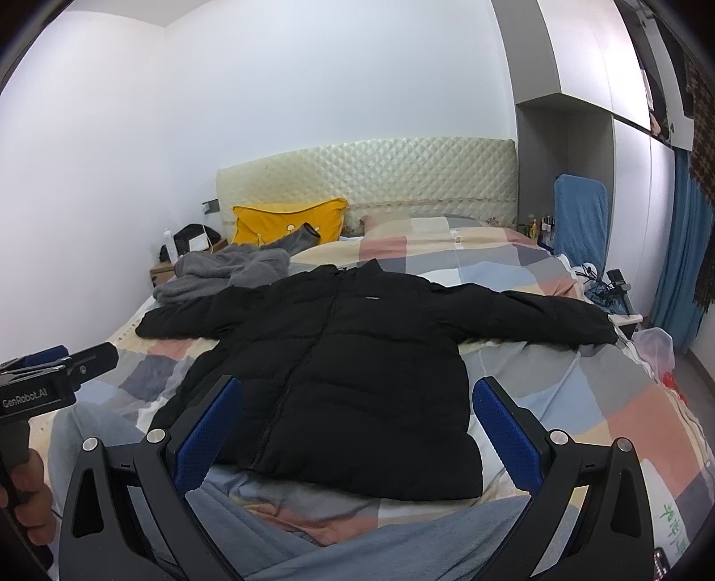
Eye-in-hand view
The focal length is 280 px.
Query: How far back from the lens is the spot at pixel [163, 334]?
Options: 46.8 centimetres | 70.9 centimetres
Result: 70.9 centimetres
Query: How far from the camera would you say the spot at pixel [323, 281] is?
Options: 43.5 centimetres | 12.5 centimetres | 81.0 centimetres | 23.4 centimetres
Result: 81.0 centimetres
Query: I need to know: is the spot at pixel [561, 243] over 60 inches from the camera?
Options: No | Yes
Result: No
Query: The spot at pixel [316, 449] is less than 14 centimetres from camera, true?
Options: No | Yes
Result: No
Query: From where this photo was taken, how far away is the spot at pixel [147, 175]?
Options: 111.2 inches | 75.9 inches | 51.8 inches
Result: 51.8 inches
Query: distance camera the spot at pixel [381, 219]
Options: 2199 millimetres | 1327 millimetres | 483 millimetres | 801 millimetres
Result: 1327 millimetres
